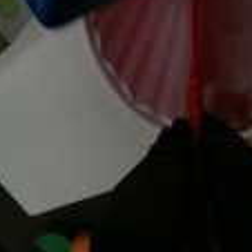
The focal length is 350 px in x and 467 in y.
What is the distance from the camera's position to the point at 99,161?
401 millimetres

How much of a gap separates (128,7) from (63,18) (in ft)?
0.294

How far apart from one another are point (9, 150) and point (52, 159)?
0.056 m

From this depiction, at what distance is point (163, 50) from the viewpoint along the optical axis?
0.703 ft

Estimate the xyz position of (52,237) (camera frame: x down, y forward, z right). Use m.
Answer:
(0.111, 0.491, -0.096)

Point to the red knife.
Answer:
(197,43)

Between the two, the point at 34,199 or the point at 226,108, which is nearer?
the point at 226,108

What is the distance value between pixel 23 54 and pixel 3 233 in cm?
29.3

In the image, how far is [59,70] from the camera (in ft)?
1.132

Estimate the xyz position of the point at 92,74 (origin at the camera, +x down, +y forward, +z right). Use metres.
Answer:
(-0.037, 0.334, -0.031)

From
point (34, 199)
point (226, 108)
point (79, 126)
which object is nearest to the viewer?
point (226, 108)

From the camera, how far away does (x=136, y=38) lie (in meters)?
0.208

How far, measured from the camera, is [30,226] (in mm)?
531

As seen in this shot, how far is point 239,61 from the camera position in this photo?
7.58 inches

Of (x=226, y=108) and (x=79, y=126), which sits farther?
(x=79, y=126)

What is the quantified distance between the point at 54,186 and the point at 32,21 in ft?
0.601

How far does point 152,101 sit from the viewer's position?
0.206 m

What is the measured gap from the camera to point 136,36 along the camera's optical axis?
0.682ft
